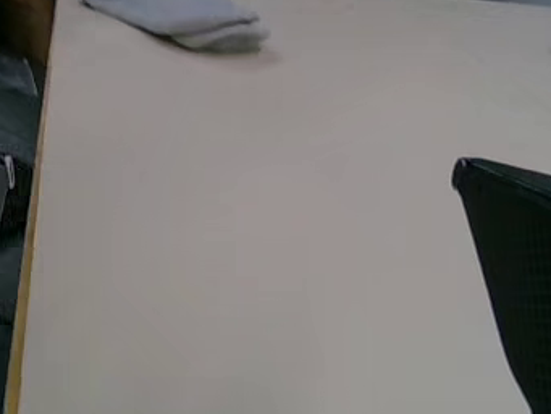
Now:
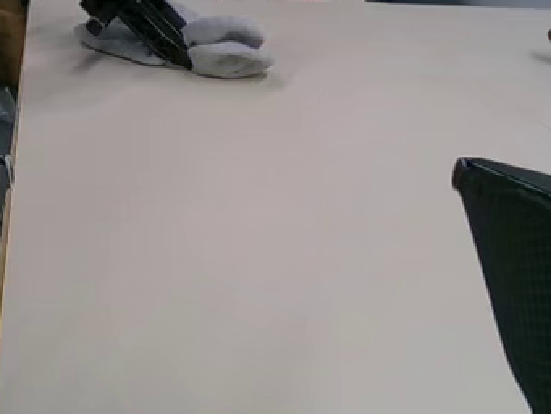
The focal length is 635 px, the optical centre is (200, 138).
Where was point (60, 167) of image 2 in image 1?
[87, 126]
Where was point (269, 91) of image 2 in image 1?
[291, 69]
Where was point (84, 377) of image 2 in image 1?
[107, 317]
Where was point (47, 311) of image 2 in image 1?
[73, 256]
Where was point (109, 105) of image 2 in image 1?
[135, 72]
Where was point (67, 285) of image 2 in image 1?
[92, 234]
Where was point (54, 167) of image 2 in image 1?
[81, 126]
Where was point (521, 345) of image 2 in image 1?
on the gripper
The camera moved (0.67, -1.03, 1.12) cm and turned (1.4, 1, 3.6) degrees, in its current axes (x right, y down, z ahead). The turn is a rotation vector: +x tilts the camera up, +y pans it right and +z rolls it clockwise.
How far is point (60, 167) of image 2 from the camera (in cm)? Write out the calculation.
Same point in image 1: (87, 126)
Lens distortion: small
With the camera's turn undone = (87, 126) rotated by (-1.4, -1, -3.6) degrees = (75, 149)
Shift in y = 149 - 167 = -18 px
Pixels from centre = 149 - 138 = 11 px
Depth = (focal length * move down - pixels from centre * move ahead) / shift = (635 * (-1.03) - 11 * 1.12) / (-18) = (-654.05 - 12.32) / (-18) = -666.37 / (-18) = 37.0 cm
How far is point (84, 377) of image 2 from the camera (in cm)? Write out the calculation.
Same point in image 1: (107, 317)
Lens distortion: small
With the camera's turn undone = (107, 317) rotated by (-1.4, -1, -3.6) degrees = (107, 340)
Shift in y = 340 - 377 = -37 px
Pixels from centre = 340 - 138 = 202 px
Depth = (focal length * move down - pixels from centre * move ahead) / shift = (635 * (-1.03) - 202 * 1.12) / (-37) = (-654.05 - 226.24) / (-37) = -880.29 / (-37) = 23.8 cm
